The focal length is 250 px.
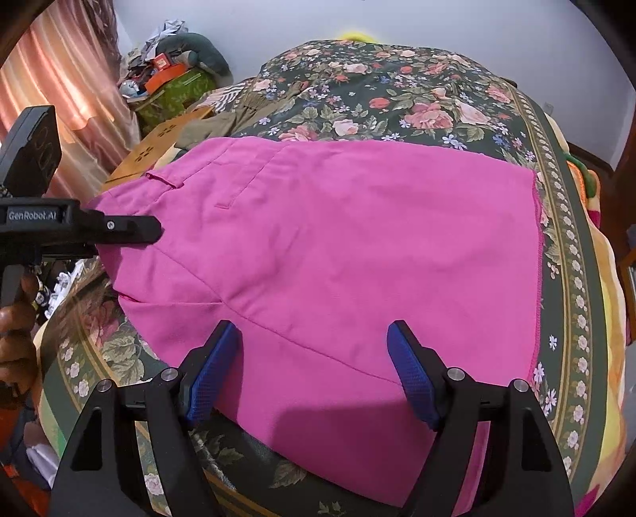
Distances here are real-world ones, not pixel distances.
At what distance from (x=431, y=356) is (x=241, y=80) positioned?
6.130ft

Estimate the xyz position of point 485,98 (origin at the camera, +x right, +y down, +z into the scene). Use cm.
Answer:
(28.3, -26.9, 25.3)

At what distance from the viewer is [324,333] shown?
115mm

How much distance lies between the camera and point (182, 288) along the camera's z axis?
126mm

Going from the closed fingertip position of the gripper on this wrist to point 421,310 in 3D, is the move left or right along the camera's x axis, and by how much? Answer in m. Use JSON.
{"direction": "right", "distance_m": 0.057}

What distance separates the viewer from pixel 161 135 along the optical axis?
653 mm

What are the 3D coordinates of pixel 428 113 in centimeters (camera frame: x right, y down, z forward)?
(14.6, -18.7, 23.7)

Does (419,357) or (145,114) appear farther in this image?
(145,114)

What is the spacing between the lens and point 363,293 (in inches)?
5.01

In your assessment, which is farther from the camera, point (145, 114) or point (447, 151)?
point (145, 114)

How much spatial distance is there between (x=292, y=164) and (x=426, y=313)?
6.01 inches

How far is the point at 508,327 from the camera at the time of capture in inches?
3.99

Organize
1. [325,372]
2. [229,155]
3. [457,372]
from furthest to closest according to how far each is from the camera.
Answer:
[229,155]
[325,372]
[457,372]

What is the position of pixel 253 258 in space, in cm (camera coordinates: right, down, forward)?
(-3.3, -0.3, 13.9)

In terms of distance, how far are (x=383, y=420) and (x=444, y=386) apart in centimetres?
3.7

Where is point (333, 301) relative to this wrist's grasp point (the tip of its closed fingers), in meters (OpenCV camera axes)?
(0.010, -0.017, -0.003)

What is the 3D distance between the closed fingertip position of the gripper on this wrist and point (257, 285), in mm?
39

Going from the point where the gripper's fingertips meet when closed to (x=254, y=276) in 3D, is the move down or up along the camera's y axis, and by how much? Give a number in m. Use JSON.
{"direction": "up", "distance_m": 0.030}

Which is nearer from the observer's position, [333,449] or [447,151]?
[333,449]

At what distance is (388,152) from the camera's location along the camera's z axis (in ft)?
0.62

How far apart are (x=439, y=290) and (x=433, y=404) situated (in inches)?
2.91

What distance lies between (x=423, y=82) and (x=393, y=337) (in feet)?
1.40

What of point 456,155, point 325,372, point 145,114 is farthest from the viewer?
point 145,114

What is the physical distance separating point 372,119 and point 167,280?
0.28m

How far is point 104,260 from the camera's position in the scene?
12.2 cm

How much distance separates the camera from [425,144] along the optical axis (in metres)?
0.21

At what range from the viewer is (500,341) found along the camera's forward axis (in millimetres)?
99
